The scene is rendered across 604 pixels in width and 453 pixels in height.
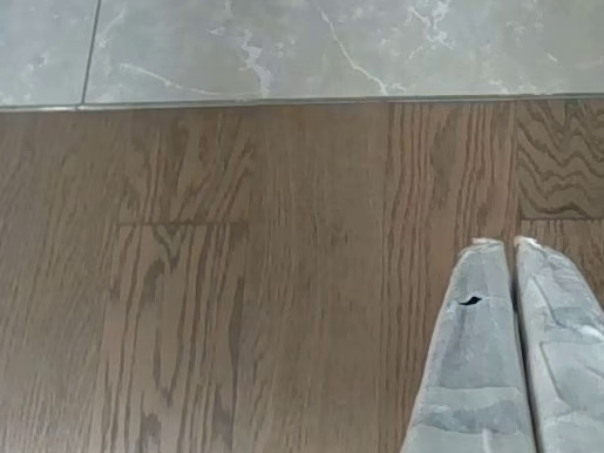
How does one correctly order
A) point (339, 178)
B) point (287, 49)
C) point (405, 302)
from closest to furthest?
1. point (405, 302)
2. point (339, 178)
3. point (287, 49)

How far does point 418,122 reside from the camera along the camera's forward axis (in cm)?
76.8

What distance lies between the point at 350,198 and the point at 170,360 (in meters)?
0.224

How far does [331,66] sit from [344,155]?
0.104m

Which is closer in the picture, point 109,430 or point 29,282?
point 109,430

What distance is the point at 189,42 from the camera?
85.7 centimetres

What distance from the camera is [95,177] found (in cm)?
81.1

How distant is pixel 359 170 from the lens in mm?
759

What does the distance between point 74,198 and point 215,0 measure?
0.850 feet

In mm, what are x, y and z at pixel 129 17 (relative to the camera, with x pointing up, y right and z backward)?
(219, -176, -883)

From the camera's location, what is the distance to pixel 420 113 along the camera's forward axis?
2.535ft

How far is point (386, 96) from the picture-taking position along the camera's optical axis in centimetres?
78.7

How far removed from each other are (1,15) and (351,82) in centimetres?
39.0

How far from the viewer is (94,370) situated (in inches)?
28.73

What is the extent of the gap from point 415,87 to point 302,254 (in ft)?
0.683

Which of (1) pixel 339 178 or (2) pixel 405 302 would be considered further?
(1) pixel 339 178

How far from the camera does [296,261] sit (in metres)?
0.734

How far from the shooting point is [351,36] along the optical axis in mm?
823

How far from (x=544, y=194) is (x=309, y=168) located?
9.09 inches

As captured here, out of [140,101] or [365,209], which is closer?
[365,209]

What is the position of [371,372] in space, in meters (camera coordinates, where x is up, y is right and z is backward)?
(-0.131, 0.062, -0.677)

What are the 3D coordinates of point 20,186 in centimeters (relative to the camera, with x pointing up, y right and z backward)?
(3.6, -27.1, -82.3)

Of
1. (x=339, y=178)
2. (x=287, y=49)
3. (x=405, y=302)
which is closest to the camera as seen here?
(x=405, y=302)
